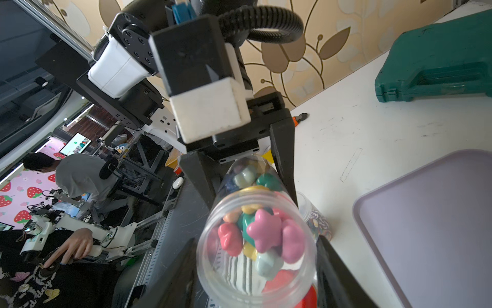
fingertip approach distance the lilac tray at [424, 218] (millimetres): 136
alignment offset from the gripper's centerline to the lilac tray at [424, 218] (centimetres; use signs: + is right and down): 27, 12
